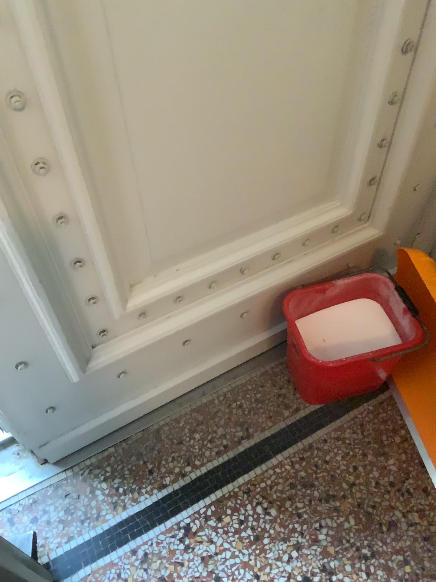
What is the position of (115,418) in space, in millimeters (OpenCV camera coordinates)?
(-266, 350, 1266)

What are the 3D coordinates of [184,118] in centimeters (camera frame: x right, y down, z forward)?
(-5, -27, 79)

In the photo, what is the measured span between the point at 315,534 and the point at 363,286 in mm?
623

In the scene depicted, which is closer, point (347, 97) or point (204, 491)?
point (347, 97)

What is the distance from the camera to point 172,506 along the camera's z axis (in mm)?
1167

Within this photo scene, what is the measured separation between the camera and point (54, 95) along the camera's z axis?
2.07ft

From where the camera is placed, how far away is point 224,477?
47.4 inches

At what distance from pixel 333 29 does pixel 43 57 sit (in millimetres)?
494

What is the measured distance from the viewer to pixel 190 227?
3.18 feet

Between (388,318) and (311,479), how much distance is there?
45cm

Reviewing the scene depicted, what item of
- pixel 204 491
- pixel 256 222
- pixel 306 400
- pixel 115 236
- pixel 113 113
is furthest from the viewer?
pixel 306 400

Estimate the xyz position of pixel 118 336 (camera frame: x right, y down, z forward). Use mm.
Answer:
(-220, 114, 1073)

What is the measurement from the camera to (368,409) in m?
1.31

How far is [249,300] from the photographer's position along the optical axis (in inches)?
48.3

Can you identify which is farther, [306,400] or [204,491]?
[306,400]

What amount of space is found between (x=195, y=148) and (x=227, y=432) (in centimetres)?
77

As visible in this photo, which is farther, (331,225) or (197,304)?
(331,225)

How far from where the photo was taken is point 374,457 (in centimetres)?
122

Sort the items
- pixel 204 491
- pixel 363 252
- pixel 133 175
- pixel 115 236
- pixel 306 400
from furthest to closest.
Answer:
pixel 363 252, pixel 306 400, pixel 204 491, pixel 115 236, pixel 133 175

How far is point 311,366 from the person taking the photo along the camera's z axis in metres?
1.15

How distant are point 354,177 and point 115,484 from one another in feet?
3.07

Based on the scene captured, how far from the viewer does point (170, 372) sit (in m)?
1.27

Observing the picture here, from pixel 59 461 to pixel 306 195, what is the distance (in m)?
0.91
